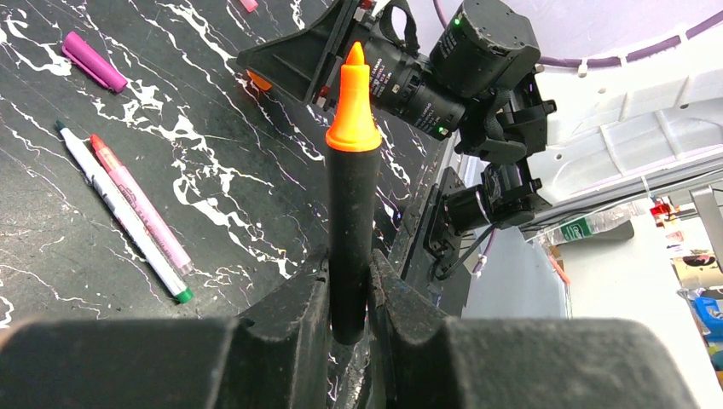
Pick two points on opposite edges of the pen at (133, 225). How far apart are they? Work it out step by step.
Actual size ≈ 13.6 cm
Endpoints: (58, 121), (187, 301)
Size in the image = sqrt((187 - 58)^2 + (301 - 121)^2) = 221 px
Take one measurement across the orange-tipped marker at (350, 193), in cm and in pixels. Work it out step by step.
Actual size ≈ 1.3 cm
Endpoints: (329, 193), (374, 193)
Size in the image = 374 - 329 = 45 px
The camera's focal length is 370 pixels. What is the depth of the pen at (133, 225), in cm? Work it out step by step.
Depth = focal length * actual size / size in the image = 370 * 13.6 / 221 = 22.8 cm
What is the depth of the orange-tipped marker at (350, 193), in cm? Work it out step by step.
Depth = focal length * actual size / size in the image = 370 * 1.3 / 45 = 10.7 cm
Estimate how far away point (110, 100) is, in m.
0.252
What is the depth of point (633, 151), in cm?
39.5
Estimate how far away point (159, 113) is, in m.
0.276
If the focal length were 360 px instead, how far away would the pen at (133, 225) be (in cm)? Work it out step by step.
Depth = focal length * actual size / size in the image = 360 * 13.6 / 221 = 22.2 cm
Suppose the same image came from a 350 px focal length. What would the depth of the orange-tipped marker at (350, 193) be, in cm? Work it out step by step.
Depth = focal length * actual size / size in the image = 350 * 1.3 / 45 = 10.1 cm
